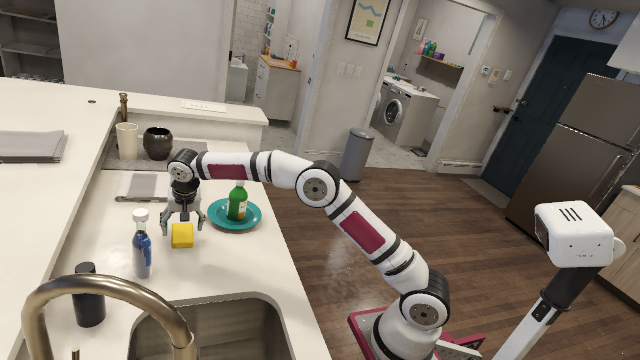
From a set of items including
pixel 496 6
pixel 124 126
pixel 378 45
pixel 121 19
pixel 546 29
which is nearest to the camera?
pixel 124 126

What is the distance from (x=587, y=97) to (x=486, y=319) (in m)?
2.30

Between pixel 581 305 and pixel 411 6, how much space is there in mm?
5648

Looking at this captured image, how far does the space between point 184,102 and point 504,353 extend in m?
1.65

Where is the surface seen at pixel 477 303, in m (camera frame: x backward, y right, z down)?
(-2.429, 1.183, 0.928)

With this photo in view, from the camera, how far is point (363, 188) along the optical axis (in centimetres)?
364.8

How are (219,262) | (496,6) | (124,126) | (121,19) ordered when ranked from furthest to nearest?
(496,6), (121,19), (124,126), (219,262)

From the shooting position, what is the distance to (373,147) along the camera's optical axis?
492.9 centimetres

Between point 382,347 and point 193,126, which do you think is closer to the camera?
point 382,347

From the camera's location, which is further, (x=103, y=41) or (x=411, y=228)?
(x=411, y=228)

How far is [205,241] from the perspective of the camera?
102.2 cm

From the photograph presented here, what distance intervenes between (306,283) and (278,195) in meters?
1.10

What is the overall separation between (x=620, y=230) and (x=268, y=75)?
4088 mm

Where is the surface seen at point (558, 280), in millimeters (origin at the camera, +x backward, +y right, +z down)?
(-581, 429, 181)

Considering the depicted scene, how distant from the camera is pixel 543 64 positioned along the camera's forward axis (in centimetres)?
408.5

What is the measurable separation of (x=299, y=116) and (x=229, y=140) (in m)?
2.85

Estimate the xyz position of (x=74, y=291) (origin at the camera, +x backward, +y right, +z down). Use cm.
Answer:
(-37.0, -28.1, 12.8)

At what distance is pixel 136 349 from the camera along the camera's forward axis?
0.86 m

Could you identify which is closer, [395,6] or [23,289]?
[23,289]

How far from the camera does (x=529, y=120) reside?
422.9 centimetres

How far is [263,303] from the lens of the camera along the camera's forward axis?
0.94 metres

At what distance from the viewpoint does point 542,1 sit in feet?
12.36

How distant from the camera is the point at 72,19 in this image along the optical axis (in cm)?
239.6
